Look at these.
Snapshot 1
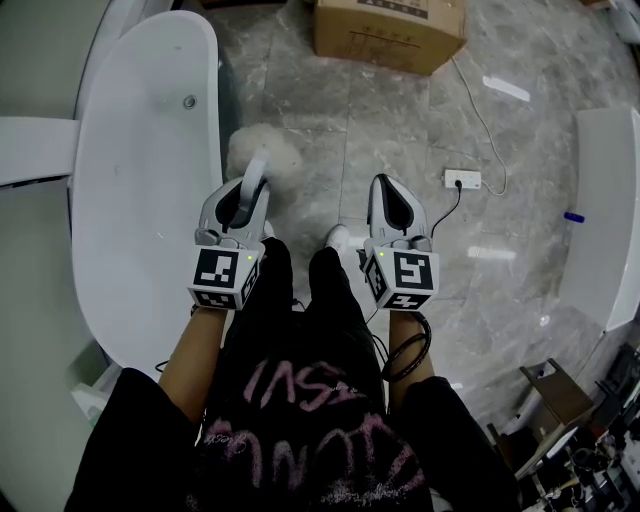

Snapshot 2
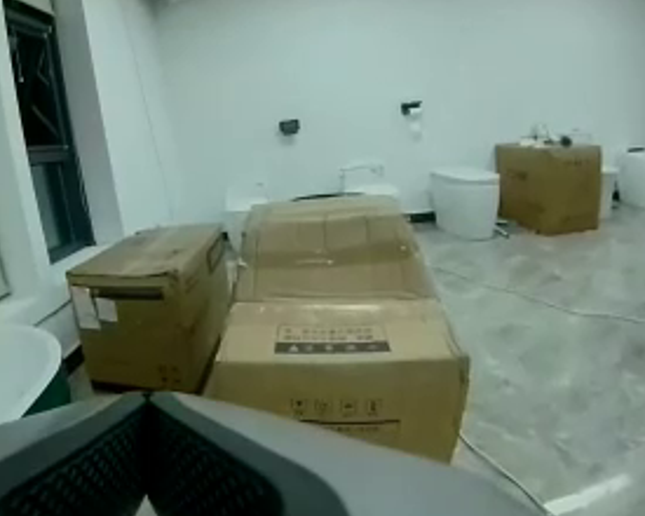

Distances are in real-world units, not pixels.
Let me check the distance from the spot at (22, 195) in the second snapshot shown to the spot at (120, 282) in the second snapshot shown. Approximately 0.56 metres
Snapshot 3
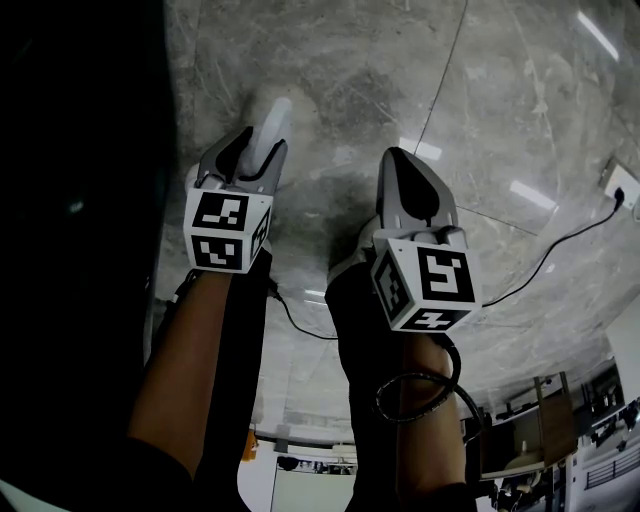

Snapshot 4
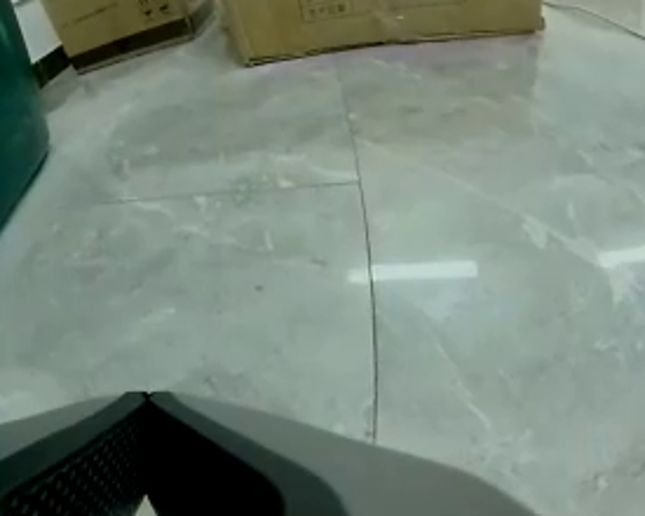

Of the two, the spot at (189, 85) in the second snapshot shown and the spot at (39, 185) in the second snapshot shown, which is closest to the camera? The spot at (39, 185) in the second snapshot shown
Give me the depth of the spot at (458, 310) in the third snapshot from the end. Approximately 1.93 metres
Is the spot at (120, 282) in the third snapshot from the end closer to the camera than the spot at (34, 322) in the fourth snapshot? No
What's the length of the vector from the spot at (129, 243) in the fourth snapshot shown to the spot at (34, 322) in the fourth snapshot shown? Approximately 0.13 metres
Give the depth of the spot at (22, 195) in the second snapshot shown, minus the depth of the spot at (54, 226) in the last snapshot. 0.64 metres
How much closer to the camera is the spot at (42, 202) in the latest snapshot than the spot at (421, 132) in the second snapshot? 2.85 metres
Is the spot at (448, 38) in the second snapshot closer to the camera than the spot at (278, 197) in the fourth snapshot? No
